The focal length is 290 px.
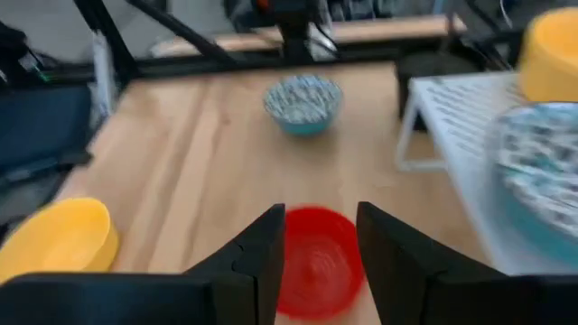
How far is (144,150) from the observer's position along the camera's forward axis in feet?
1.596

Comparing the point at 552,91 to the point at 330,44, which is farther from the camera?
the point at 330,44

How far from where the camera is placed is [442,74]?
1.314 ft

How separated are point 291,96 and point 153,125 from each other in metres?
0.259

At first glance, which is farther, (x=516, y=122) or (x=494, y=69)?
(x=494, y=69)

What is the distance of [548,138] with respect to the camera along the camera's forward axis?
0.650ft

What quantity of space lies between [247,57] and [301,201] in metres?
0.383

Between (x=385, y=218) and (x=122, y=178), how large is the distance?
45.9 centimetres

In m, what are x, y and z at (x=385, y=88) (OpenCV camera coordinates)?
(0.176, -0.139, 0.536)

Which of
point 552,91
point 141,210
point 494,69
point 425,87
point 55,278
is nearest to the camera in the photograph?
point 55,278

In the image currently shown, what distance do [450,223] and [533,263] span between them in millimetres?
174

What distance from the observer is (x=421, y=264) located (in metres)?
0.062

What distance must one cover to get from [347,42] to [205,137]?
370mm

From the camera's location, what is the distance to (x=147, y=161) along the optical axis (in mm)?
469

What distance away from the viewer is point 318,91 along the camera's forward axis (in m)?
0.483

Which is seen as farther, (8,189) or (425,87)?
(8,189)

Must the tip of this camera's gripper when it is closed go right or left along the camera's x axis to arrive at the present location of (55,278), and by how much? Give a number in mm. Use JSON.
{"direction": "left", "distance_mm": 38}

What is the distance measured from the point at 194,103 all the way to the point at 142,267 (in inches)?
12.88

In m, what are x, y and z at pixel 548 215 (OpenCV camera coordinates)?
(0.125, 0.025, 0.140)

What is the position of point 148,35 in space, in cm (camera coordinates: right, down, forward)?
(-35.5, -32.3, 72.6)

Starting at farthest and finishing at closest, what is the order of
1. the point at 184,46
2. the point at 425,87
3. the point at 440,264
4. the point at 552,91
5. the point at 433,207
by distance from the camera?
1. the point at 184,46
2. the point at 433,207
3. the point at 425,87
4. the point at 552,91
5. the point at 440,264

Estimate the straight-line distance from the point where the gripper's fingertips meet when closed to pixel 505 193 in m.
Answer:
0.124

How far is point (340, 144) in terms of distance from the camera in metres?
0.450

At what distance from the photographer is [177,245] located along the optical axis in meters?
0.360

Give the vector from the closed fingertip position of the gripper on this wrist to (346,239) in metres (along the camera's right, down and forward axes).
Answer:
(0.052, 0.064, 0.211)

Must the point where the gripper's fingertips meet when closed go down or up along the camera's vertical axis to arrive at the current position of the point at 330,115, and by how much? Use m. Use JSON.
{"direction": "up", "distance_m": 0.089}

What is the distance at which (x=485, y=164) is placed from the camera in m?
0.229
